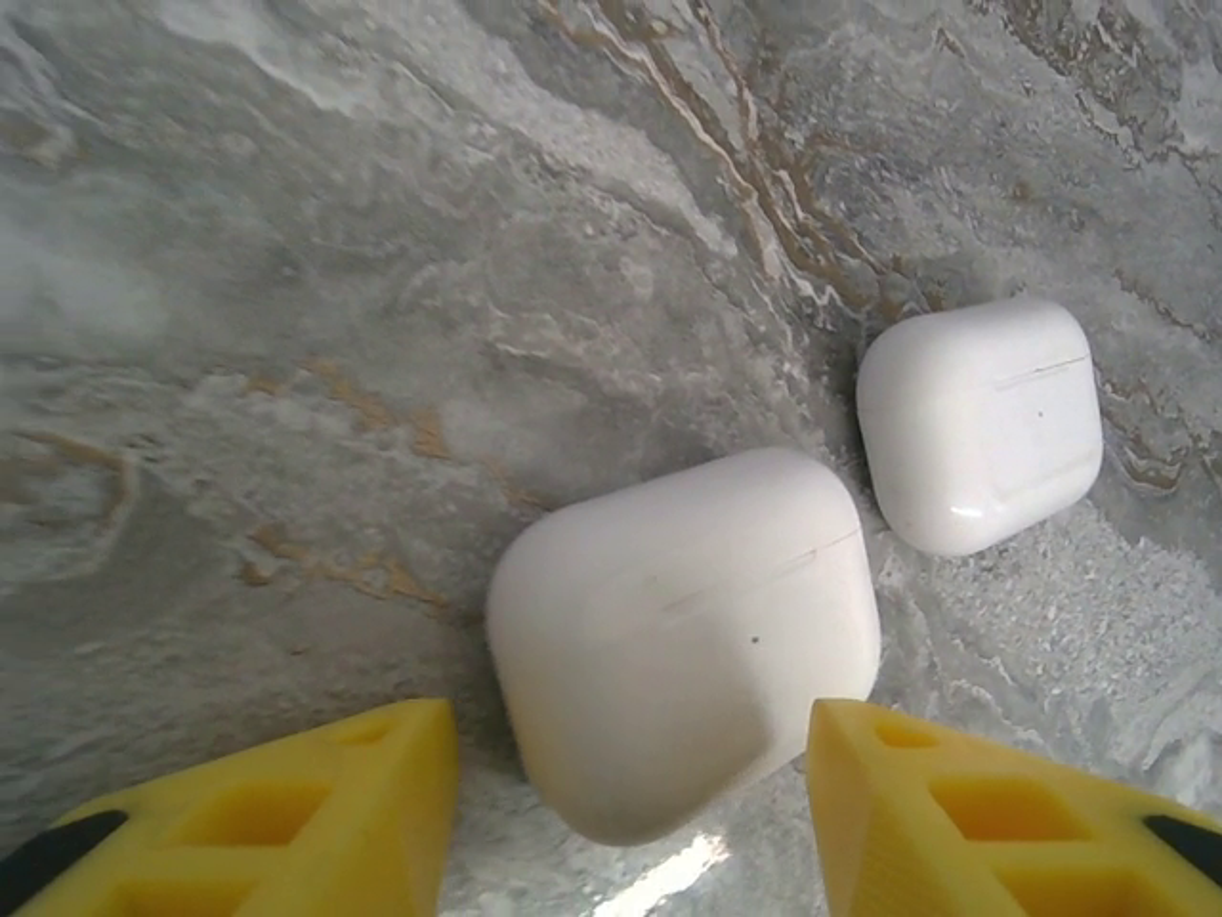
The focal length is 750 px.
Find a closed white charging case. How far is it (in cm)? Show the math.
Position in the image: (690, 631)
Endpoints: (642, 483), (737, 788)
Size in pixels = sqrt((737 - 642)^2 + (788 - 483)^2) = 319 px
Actual size: about 4.2 cm
Distance from the camera = focal length * actual size / size in pixels = 750 * 4.2 / 319 = 9.9 cm
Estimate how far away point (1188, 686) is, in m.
0.204
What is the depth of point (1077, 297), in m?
0.190
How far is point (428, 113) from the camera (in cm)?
10.4
